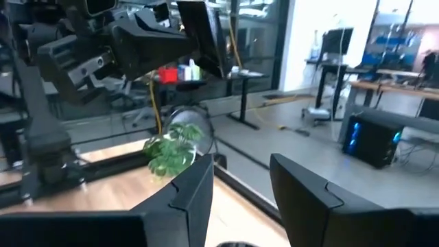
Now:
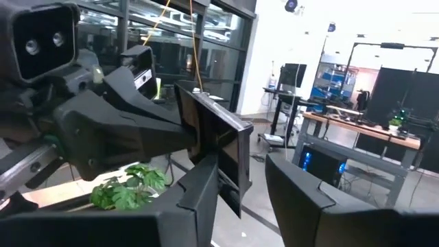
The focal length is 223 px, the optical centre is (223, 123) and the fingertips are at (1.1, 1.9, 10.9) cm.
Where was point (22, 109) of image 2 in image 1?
[89, 32]
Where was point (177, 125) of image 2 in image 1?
[182, 36]
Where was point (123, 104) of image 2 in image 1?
[148, 28]
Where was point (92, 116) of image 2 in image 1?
[130, 31]
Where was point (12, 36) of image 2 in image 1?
out of view
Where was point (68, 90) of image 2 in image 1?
[114, 18]
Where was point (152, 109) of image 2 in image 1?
[166, 30]
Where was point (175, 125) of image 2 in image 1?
[181, 36]
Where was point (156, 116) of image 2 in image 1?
[168, 32]
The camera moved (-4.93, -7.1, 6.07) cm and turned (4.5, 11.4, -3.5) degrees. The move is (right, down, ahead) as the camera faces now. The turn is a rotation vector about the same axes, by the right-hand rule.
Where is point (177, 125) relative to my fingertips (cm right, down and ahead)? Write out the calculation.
Match in image 1: (182, 36)
Lens distortion: small
Without the rotation = (182, 36) rotated by (-4.5, -11.4, 3.5) degrees = (141, 48)
Parallax in y = 48 - 125 = -77 px
Pixels from centre = 48 - 123 = -75 px
Depth = (focal length * move down - pixels from centre * move ahead) / parallax = (223 * (-7.1) - (-75) * 6.07) / (-77) = (-1583.3 - (-455.25)) / (-77) = -1128.05 / (-77) = 14.6 cm
Right of the camera = (x - centre x) * depth / focal length = (177 - 223) * 14.6 / 223 = -3.0 cm
Down from the camera = (y - centre y) * depth / focal length = (125 - 123) * 14.6 / 223 = 0.1 cm
Offset = (right, down, depth) - fingertips = (-3.0, 0.1, 14.6) - (1.1, 1.9, 10.9) = (-4.1, -1.8, 3.7) cm
Between the fingers? no
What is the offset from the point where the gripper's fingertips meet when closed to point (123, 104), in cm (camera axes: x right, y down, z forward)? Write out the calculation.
Match in image 1: (148, 28)
Lens distortion: small
Without the rotation = (148, 28) rotated by (-4.5, -11.4, 3.5) degrees = (104, 35)
Parallax in y = 35 - 104 = -69 px
Pixels from centre = 35 - 123 = -88 px
Depth = (focal length * move down - pixels from centre * move ahead) / parallax = (223 * (-7.1) - (-88) * 6.07) / (-69) = (-1583.3 - (-534.16)) / (-69) = -1049.14 / (-69) = 15.2 cm
Right of the camera = (x - centre x) * depth / focal length = (123 - 223) * 15.2 / 223 = -6.8 cm
Down from the camera = (y - centre y) * depth / focal length = (104 - 123) * 15.2 / 223 = -1.3 cm
Offset = (right, down, depth) - fingertips = (-6.8, -1.3, 15.2) - (1.1, 1.9, 10.9) = (-7.9, -3.2, 4.3) cm
Between the fingers? no
